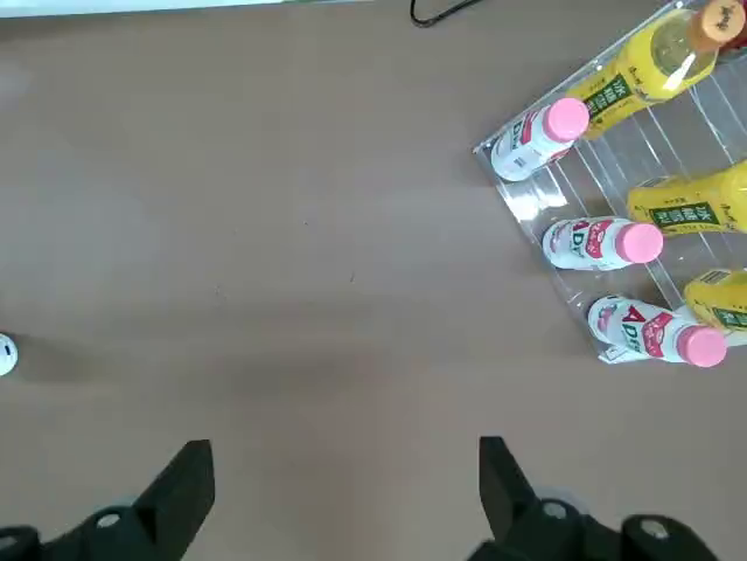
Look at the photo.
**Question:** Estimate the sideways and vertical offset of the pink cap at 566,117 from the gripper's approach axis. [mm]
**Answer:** Right: 185 mm, up: 176 mm.

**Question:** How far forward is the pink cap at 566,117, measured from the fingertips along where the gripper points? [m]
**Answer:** 0.284 m.

